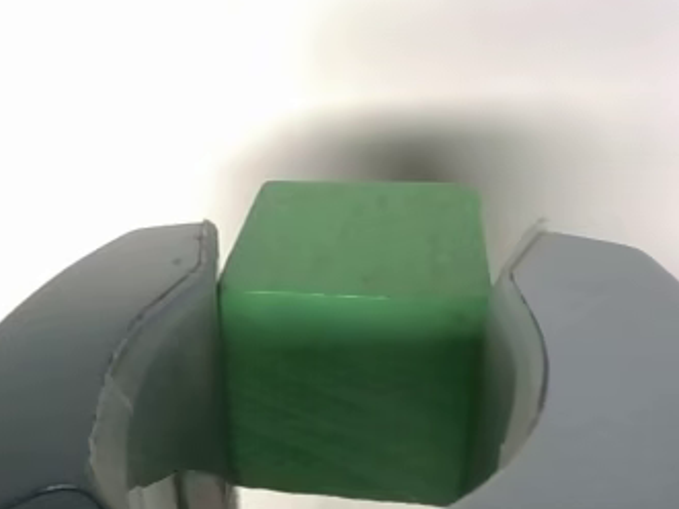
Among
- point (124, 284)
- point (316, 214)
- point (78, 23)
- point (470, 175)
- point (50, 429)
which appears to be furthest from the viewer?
point (470, 175)

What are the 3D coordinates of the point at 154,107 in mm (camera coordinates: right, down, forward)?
(-59, -47, 254)

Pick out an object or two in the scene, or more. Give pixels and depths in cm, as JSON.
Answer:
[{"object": "green cube", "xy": [349, 343], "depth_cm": 11.3}]

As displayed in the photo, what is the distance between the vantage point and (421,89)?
0.253 metres

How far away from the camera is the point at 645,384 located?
0.081 meters

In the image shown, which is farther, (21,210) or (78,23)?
(21,210)

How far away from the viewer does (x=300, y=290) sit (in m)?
0.112

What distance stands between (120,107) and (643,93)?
159 mm

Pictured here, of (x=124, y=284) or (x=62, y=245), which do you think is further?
(x=62, y=245)

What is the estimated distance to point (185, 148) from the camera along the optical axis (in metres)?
0.260

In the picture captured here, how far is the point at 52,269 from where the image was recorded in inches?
10.91

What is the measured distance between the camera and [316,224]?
0.425 ft

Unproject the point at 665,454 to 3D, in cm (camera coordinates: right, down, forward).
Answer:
(2.8, 1.8, 7.3)

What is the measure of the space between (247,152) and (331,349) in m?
0.157

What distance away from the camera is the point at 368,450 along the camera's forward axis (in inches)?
4.80

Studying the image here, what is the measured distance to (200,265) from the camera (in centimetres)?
10.6
